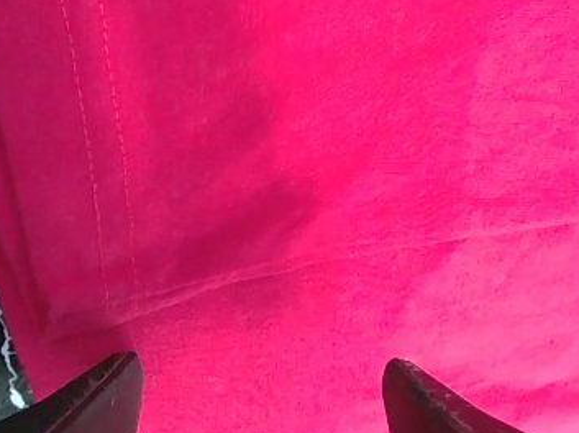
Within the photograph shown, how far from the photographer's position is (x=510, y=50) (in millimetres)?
153

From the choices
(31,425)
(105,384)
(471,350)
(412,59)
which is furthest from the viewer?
(471,350)

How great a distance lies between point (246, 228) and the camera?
14.5 centimetres

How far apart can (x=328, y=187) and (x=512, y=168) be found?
0.168 feet

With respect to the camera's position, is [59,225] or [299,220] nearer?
[59,225]

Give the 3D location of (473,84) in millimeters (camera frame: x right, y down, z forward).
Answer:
(42, -30, 153)

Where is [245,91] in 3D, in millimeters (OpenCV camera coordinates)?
(-9, -25, 133)

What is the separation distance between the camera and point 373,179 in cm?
15.3

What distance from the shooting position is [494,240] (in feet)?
0.578

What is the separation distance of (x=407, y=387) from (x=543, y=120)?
0.262 feet

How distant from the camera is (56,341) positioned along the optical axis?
5.46 inches

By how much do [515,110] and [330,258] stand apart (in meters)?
0.057

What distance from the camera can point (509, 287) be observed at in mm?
186

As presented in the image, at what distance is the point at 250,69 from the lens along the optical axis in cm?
13.2

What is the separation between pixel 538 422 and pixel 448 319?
0.223ft

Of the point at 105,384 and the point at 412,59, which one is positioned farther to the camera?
the point at 412,59

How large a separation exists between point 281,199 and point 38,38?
59mm

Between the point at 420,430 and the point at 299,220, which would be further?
the point at 299,220

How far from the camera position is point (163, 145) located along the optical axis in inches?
5.14

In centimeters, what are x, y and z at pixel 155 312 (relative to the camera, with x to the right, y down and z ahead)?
(-3.1, 2.2, 14.6)

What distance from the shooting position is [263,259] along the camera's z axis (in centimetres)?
15.0

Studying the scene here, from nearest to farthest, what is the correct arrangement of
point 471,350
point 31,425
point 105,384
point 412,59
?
point 31,425 < point 105,384 < point 412,59 < point 471,350
